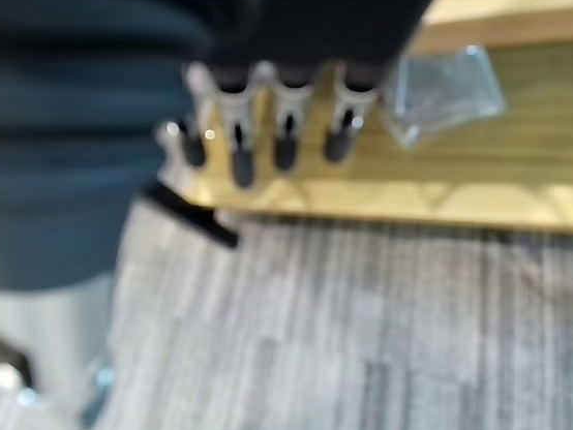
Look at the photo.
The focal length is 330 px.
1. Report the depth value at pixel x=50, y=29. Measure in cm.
4.5
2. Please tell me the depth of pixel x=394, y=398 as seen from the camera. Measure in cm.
31.6
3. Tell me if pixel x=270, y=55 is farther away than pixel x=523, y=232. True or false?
False.
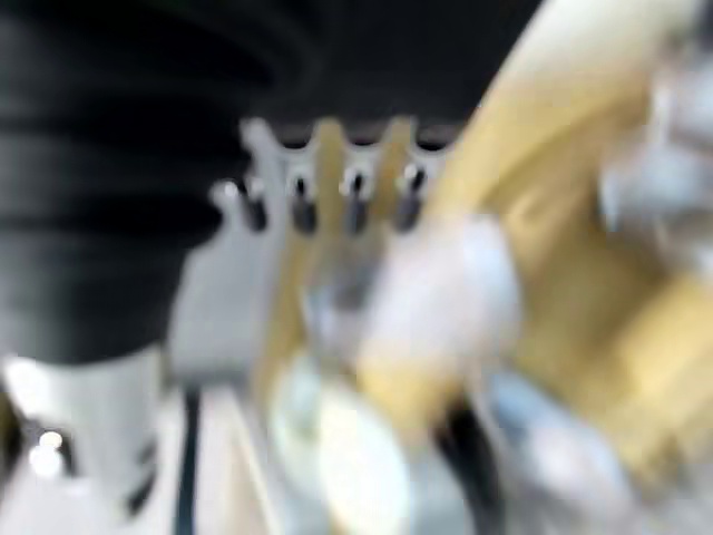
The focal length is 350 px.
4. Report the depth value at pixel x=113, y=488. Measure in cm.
15.8
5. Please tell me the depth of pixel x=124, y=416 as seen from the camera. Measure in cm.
13.0
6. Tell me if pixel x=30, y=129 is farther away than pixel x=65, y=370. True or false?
False.
